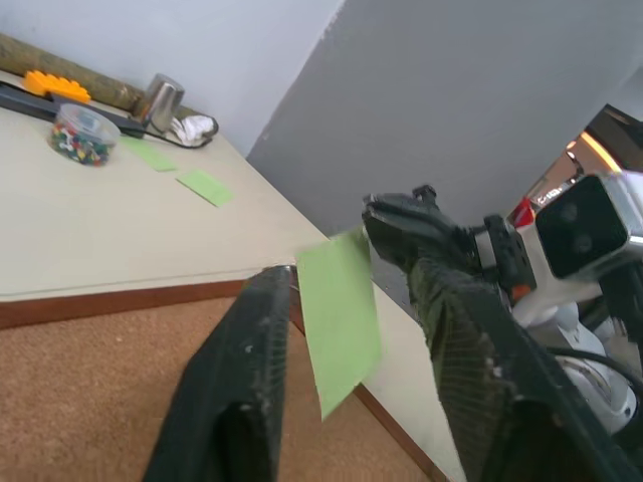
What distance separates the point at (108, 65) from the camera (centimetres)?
60.9

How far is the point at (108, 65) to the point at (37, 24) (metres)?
0.107

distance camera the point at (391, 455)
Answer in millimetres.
315

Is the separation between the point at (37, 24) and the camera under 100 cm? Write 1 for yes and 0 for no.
1

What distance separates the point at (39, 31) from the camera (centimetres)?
51.4

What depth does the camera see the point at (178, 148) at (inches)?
25.8

